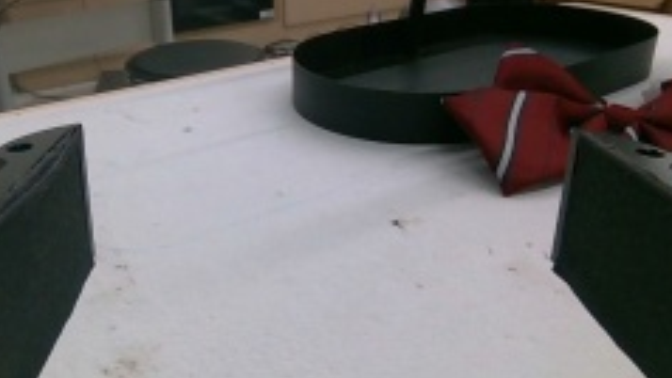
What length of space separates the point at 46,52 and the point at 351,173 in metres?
1.748

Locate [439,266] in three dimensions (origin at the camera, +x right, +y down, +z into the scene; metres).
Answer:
(0.038, 0.029, 0.242)

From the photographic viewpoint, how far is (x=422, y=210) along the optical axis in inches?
11.08

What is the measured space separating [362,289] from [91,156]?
183 mm

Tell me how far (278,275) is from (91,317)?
0.225ft

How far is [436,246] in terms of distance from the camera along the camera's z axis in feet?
0.833

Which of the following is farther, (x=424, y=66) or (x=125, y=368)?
(x=424, y=66)

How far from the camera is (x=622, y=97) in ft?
1.372

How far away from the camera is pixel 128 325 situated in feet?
0.673

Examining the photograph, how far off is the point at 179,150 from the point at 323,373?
18.2 cm

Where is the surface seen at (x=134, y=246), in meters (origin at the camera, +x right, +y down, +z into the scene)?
(-0.083, 0.024, 0.248)

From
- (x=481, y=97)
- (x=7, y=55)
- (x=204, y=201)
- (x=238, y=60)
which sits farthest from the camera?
(x=7, y=55)

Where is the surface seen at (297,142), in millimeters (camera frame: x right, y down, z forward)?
(-22, -27, 347)

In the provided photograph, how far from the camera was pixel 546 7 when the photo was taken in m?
0.543

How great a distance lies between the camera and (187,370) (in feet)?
0.618

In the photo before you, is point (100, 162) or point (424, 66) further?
point (424, 66)

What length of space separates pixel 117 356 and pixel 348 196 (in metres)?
0.133

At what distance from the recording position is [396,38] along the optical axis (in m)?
0.485

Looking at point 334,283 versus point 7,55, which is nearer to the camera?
point 334,283

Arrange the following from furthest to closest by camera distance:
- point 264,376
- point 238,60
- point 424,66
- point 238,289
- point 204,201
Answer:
point 238,60 → point 424,66 → point 204,201 → point 238,289 → point 264,376

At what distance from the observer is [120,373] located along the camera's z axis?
0.186 metres

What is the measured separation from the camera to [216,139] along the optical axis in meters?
0.348

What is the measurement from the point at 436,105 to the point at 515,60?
5.1 centimetres
